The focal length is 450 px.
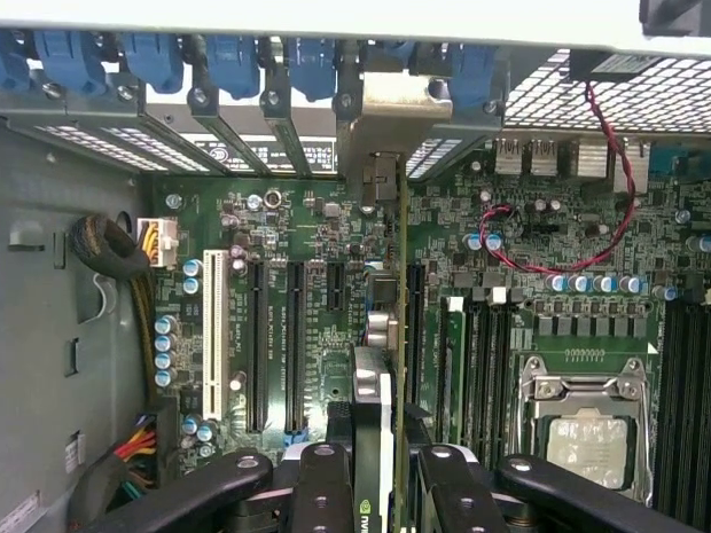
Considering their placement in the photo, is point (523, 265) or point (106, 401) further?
point (523, 265)

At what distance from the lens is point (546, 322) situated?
0.774 feet

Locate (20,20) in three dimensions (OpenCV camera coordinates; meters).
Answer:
(-0.063, -0.046, 0.084)

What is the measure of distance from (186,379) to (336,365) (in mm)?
79

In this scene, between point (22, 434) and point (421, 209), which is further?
point (421, 209)

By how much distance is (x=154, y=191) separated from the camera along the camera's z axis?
9.16 inches

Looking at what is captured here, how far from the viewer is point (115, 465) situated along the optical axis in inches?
7.35

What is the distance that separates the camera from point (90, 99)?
125mm

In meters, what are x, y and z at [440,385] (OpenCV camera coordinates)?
(0.046, 0.064, 0.241)

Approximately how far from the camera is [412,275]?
23.5 centimetres

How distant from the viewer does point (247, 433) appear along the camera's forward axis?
237 millimetres

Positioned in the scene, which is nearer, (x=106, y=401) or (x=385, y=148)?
(x=385, y=148)

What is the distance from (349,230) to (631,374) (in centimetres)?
17.2

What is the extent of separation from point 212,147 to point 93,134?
0.132ft

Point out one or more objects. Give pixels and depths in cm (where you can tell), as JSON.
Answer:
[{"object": "blue slot clips", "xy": [234, 64], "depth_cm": 11.3}, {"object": "green motherboard", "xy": [331, 224], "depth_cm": 23.7}, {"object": "gpu", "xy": [372, 390]}, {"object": "processor socket", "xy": [584, 431], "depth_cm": 23.8}]

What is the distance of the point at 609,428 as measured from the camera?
0.239 m

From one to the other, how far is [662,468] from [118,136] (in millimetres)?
309

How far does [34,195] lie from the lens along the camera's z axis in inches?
6.04
